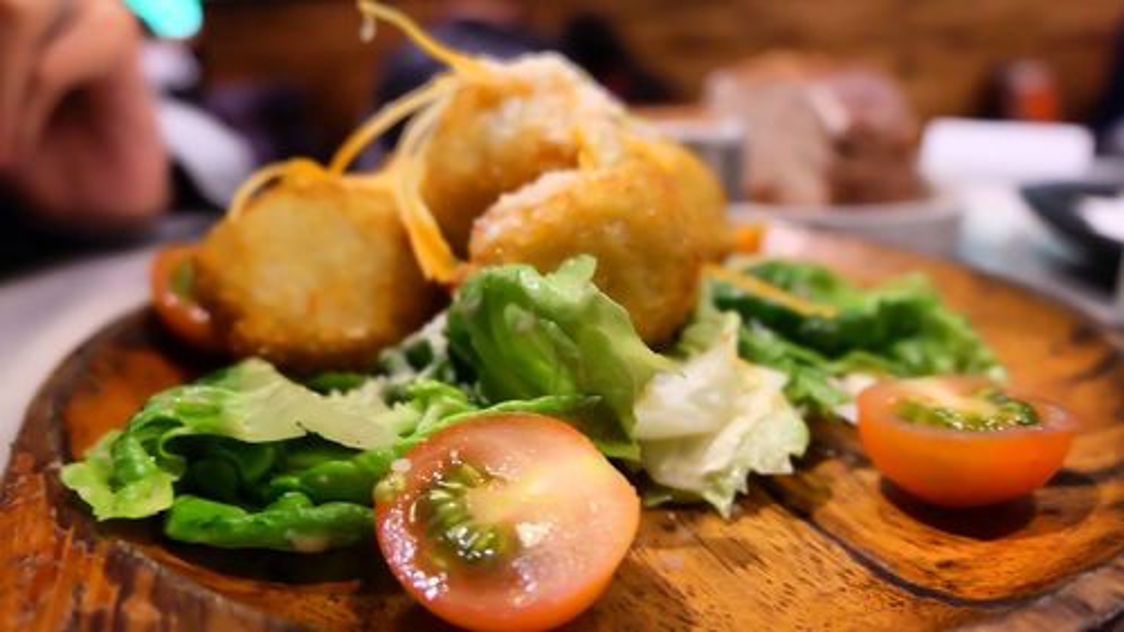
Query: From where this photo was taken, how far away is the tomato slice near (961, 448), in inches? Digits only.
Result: 8.8
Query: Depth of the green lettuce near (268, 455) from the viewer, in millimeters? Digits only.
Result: 225
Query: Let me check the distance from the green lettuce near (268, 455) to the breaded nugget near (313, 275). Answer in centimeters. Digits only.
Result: 5.1
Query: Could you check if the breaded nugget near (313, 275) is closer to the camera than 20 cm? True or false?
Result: False
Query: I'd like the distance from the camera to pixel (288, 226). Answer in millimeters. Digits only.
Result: 272
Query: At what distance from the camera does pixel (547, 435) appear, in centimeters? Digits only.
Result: 21.1
